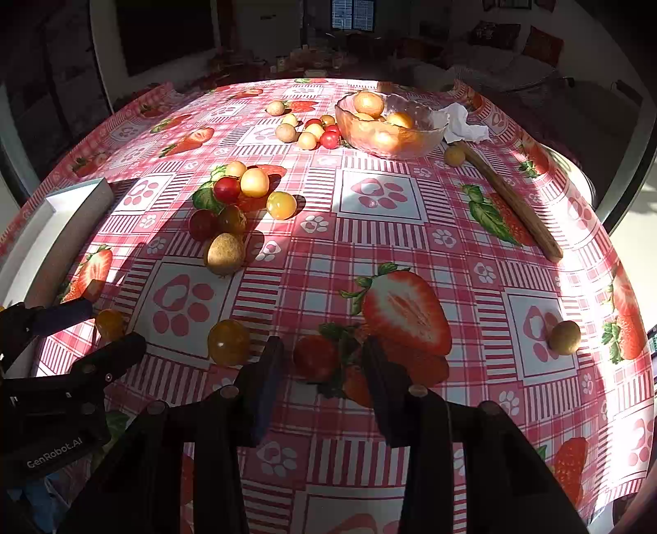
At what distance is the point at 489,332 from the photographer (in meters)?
0.128

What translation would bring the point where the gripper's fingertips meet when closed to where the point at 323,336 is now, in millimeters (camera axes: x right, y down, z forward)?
(-1, -7, 0)

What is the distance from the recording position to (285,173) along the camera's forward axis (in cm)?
21.4

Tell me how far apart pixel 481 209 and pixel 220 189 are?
0.739 feet

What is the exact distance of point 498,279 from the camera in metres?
0.150

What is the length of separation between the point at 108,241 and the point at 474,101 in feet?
2.066

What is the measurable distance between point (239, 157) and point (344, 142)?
114mm

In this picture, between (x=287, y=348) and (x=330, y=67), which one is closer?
(x=287, y=348)

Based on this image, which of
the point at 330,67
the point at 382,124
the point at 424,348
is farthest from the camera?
the point at 330,67

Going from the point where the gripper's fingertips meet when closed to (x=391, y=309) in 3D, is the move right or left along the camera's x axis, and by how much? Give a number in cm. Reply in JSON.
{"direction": "right", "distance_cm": 3.8}

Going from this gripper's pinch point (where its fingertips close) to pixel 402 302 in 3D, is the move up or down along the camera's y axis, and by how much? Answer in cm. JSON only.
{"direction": "up", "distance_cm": 2.4}

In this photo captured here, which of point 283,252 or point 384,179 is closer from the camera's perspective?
point 283,252

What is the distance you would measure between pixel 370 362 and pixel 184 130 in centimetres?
42.5

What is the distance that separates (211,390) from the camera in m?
0.111

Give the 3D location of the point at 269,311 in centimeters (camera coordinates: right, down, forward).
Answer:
(-2.9, 1.7, 13.8)

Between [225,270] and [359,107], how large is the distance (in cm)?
23.1

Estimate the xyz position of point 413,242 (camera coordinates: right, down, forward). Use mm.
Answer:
(63, -26, 166)

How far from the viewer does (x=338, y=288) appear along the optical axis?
0.480 ft

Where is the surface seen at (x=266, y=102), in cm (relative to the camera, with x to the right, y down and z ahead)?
(-10.0, -31.6, 36.0)

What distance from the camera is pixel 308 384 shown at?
11.5cm

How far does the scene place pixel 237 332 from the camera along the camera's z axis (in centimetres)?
11.3

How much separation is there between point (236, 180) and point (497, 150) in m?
0.354

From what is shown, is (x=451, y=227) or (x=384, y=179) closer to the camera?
(x=451, y=227)

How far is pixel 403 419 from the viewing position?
67 millimetres

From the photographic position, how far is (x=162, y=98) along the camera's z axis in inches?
17.07

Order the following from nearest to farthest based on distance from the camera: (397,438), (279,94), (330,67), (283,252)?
(397,438) → (283,252) → (279,94) → (330,67)

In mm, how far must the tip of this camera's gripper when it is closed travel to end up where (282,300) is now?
37
